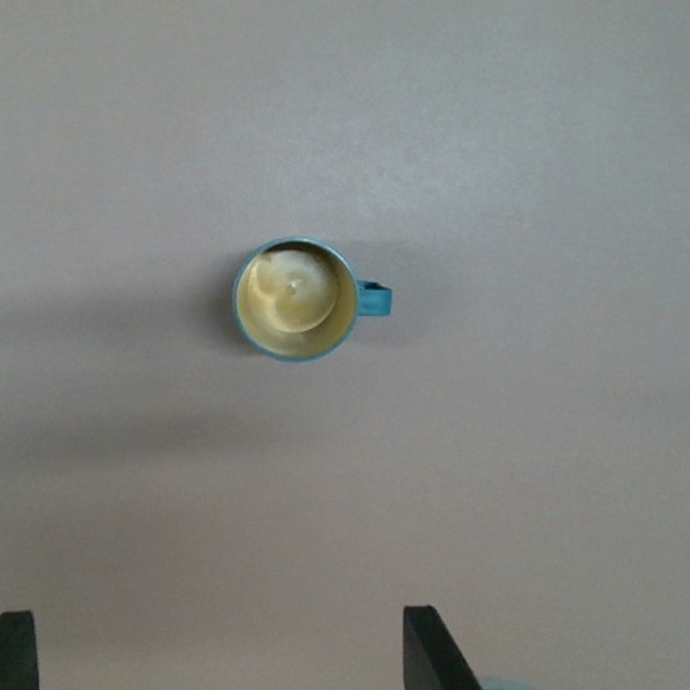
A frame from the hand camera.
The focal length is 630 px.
- by how far is the cup above or below the gripper axis in the wrist cam image
In centimetres, please.
- 9.6 cm up
- Quick check: fingertips to the cup, along the approach axis, how far in centimetres?
- 35.6 cm
- For alignment with the cup, what lateral step should the arm take in centimetres?
- 4.2 cm right
